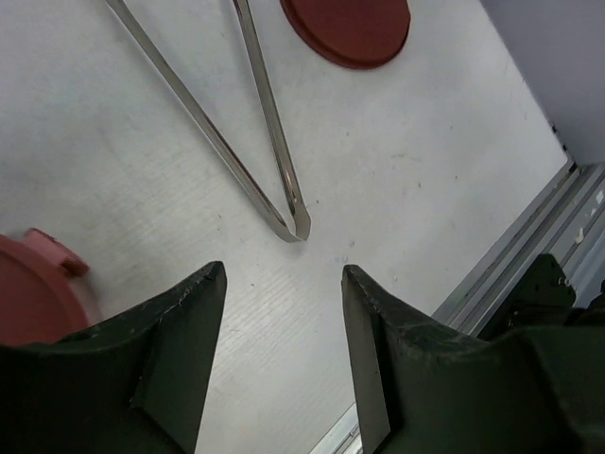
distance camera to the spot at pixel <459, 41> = 41 centimeters
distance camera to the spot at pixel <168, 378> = 9 centimeters
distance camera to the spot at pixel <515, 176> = 42 centimeters
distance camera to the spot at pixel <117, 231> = 26 centimeters
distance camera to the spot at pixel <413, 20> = 39 centimeters
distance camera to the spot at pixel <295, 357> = 30 centimeters
